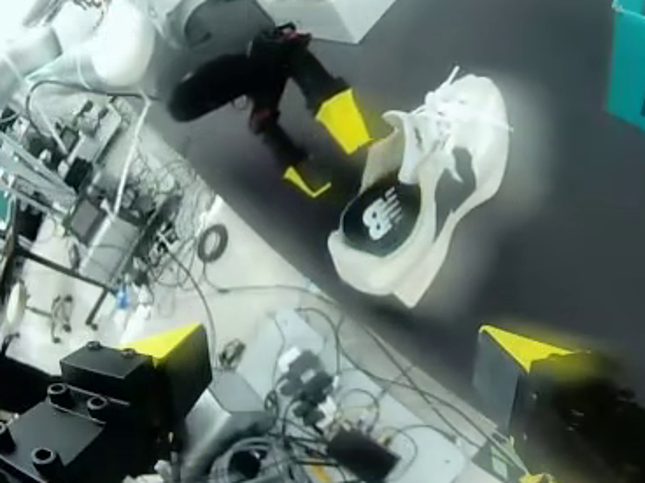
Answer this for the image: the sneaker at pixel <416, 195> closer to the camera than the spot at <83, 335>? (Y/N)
Y
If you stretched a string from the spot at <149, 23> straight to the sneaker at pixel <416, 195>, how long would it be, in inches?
12.3 in
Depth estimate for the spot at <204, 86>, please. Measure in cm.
25.8 cm
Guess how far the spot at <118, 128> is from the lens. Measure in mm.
3052 mm
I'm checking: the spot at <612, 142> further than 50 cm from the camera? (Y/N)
N
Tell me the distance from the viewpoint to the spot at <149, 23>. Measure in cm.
29.0 cm
